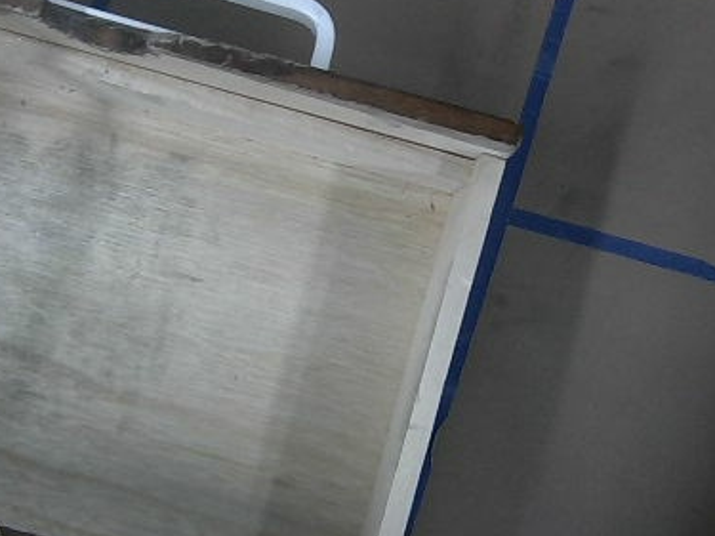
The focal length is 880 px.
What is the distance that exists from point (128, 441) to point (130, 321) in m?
0.05

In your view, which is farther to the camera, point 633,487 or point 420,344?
point 633,487

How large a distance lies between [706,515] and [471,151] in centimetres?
30.1

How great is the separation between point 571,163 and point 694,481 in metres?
0.20

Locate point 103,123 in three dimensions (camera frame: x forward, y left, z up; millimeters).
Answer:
(382, 111, 64)

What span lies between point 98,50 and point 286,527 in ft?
0.70

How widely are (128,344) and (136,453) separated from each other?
0.05 m

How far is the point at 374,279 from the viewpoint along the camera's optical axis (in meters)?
0.39

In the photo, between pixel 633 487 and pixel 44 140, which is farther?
pixel 633 487

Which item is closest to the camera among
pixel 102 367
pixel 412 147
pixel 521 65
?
pixel 412 147

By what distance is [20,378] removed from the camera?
1.233ft

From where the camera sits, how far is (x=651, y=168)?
49.5 cm

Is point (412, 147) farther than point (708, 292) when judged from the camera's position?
No

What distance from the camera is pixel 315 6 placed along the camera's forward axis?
0.35 m

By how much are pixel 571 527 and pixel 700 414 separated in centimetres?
9.8

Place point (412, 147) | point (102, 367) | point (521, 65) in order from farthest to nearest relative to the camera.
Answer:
1. point (521, 65)
2. point (102, 367)
3. point (412, 147)

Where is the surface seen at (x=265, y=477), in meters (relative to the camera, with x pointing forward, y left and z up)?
(0.380, 0.040, -0.091)

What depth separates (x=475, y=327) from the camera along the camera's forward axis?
1.643 feet

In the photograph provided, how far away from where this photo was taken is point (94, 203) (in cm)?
38.0

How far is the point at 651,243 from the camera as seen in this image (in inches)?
19.63

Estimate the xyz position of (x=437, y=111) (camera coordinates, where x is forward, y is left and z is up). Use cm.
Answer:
(32.2, -2.9, 5.7)

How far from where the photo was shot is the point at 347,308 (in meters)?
0.38

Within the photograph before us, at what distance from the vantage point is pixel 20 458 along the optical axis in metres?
0.38
